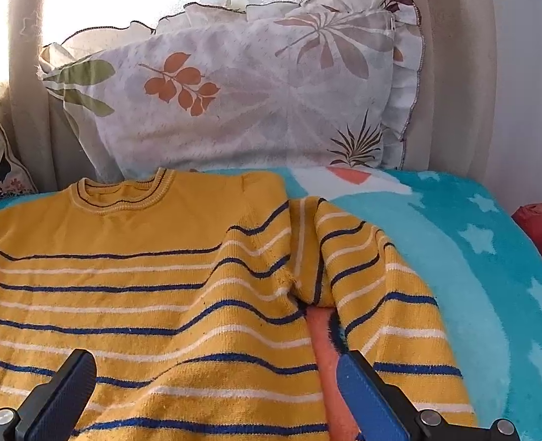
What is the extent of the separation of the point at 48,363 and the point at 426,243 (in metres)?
0.354

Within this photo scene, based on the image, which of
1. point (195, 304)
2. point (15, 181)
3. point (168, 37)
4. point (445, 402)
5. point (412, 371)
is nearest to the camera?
point (445, 402)

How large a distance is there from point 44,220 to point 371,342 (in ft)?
1.196

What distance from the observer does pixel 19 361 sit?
0.154 m

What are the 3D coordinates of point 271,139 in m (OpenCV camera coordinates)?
(0.003, -0.100, 0.371)

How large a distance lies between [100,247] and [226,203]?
0.135 meters

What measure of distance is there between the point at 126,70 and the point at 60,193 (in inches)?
7.41

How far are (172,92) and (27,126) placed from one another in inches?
9.75

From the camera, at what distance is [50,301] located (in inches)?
8.01

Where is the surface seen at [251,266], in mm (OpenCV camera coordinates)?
(-15, 34, 225)

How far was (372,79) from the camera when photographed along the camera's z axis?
337mm

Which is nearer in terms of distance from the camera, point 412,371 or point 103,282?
point 412,371

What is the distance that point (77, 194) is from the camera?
337mm

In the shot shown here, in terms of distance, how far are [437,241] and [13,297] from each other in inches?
16.75

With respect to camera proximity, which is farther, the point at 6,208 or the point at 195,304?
the point at 6,208

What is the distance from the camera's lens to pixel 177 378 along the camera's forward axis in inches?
5.67

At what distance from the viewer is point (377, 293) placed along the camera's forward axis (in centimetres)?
21.0

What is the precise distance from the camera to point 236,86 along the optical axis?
31.9 cm

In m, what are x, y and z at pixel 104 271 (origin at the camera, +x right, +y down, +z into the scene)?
(-0.143, 0.042, 0.235)

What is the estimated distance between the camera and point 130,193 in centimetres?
34.1

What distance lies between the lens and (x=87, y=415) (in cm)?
13.2

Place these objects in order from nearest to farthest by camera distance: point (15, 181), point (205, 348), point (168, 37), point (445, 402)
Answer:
point (445, 402), point (205, 348), point (168, 37), point (15, 181)

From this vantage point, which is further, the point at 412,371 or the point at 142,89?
the point at 142,89
